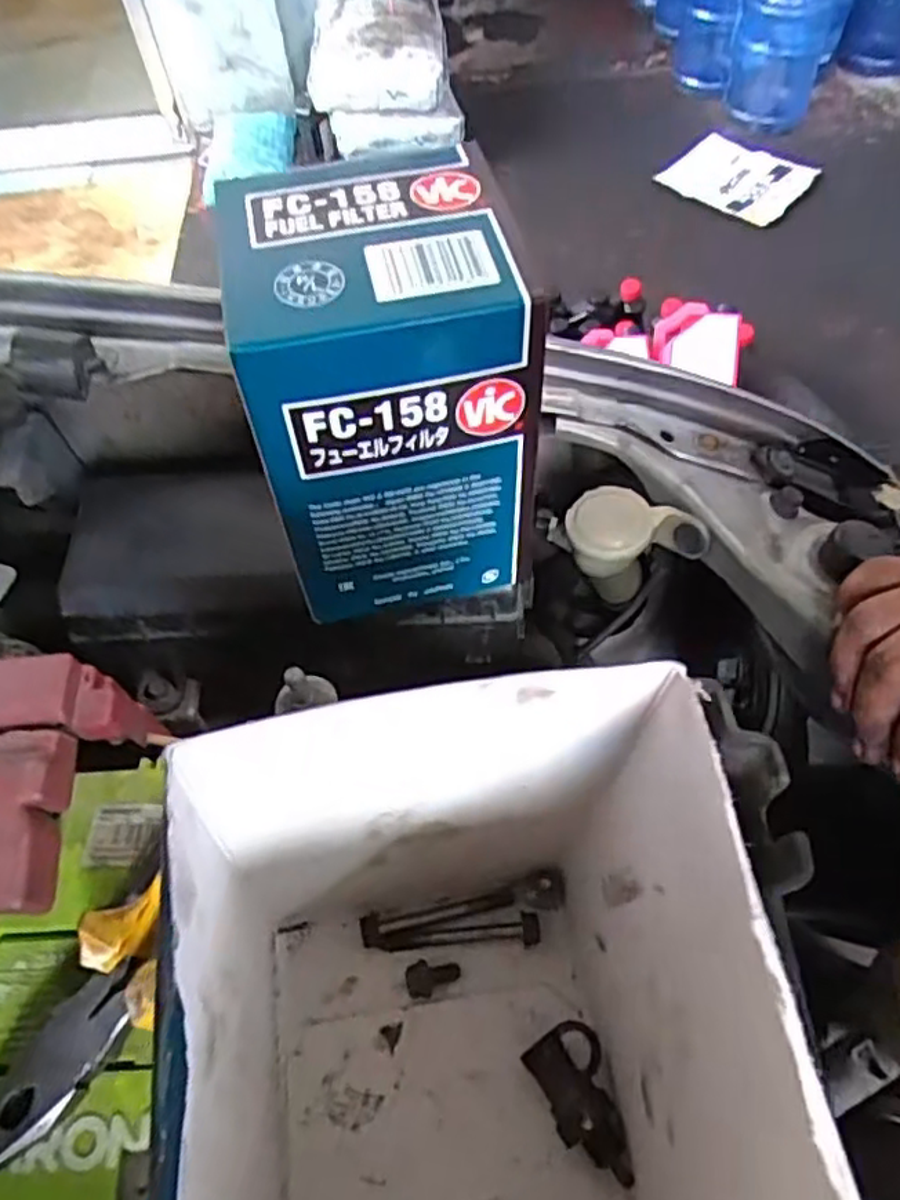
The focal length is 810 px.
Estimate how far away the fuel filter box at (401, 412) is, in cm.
32.9
